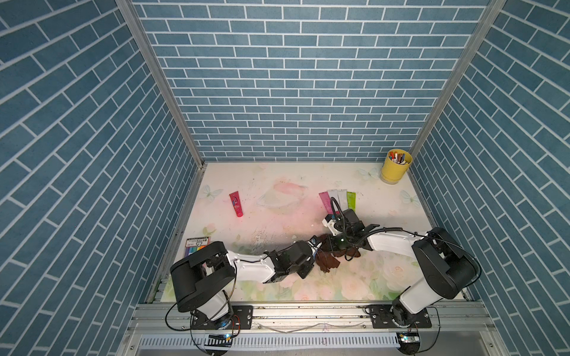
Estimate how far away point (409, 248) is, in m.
0.50
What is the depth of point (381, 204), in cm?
106.4
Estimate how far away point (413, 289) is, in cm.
58.6
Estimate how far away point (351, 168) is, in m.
1.23
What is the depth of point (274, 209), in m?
1.04
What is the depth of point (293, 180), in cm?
115.7
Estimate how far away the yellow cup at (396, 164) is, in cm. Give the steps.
Endpoints: (384, 160), (407, 169)
True size: about 11.4 cm
Size in the image = sqrt((407 - 384)^2 + (169 - 160)^2) = 25 px
Focal length: about 220 px
Distance from the camera = focal length * true size / size in the image = 220 * 11.4 / 25 = 100.3 cm
